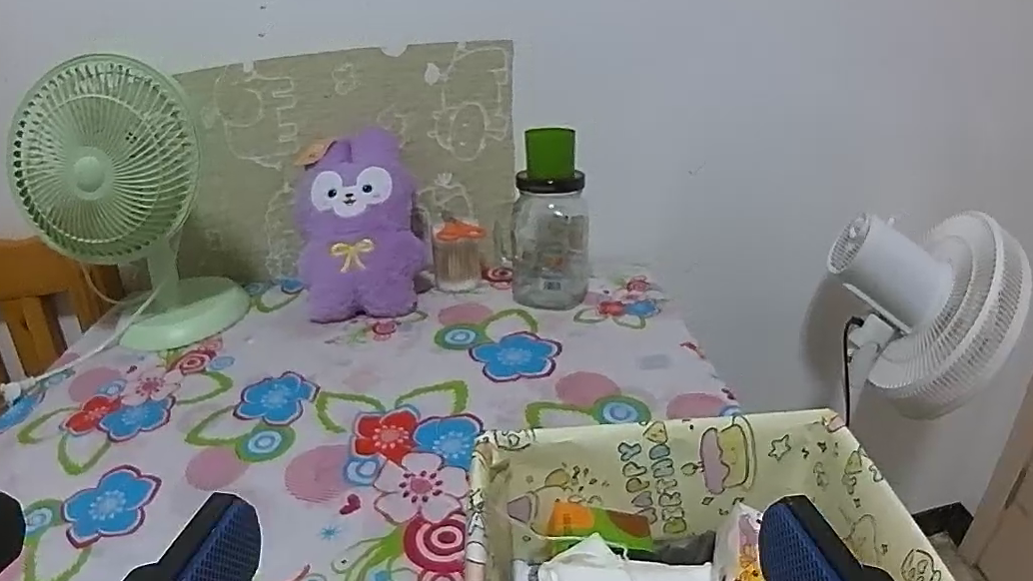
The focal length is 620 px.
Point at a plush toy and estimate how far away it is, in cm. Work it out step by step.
Location: (365, 253)
Edges: (299, 228), (411, 220)
Apparent span = √((411 − 299)² + (228 − 220)²) = 112 px
Real span ≈ 12.6 cm
Depth = focal length × real span / apparent span = 620 × 12.6 / 112 = 69.8 cm
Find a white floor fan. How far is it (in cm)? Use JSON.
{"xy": [948, 297], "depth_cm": 62.4}
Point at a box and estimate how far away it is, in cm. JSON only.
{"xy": [681, 473], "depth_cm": 30.8}
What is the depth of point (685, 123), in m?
0.73
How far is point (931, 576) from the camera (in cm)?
19.8
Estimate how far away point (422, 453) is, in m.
0.45
